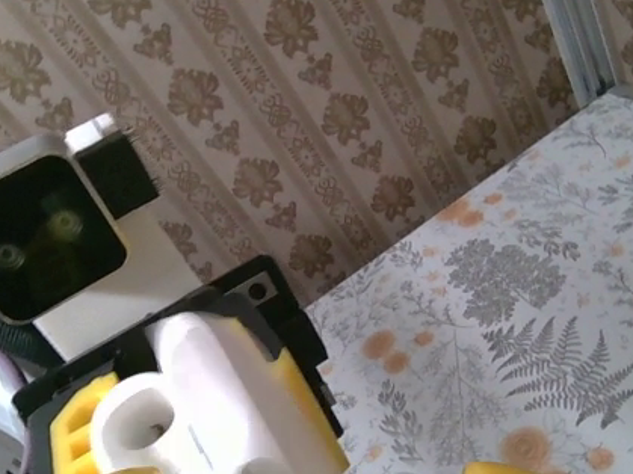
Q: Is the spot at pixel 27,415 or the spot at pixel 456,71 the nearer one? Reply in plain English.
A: the spot at pixel 27,415
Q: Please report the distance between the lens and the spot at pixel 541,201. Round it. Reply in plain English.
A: The spot at pixel 541,201 sits about 69 cm away.
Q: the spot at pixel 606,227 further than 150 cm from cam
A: No
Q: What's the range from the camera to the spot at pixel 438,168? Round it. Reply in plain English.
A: 84 cm from the camera.
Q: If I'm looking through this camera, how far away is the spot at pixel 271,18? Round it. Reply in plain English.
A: Somewhere near 70 cm.
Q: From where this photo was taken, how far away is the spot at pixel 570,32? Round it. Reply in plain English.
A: I'd estimate 80 cm.
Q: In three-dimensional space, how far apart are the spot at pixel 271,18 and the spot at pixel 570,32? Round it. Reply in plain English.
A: Looks like 40 cm.
